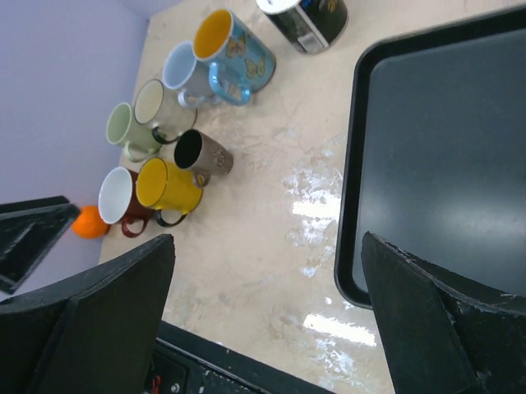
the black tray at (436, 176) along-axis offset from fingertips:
18.0 cm
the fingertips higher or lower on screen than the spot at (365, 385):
Higher
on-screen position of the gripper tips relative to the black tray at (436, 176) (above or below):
Below
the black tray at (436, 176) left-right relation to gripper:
Right
